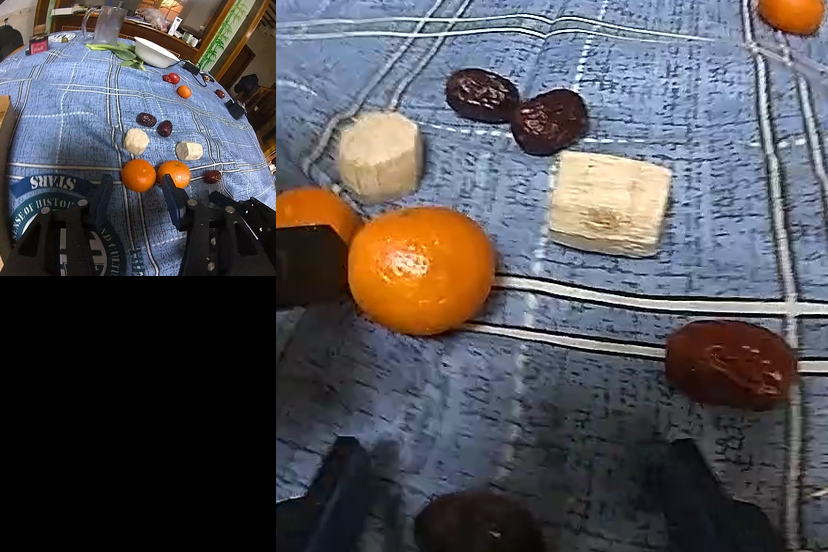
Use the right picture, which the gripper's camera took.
### gripper aperture needed for the red date seen at column 730, row 366, in centimeters?
approx. 1.9cm

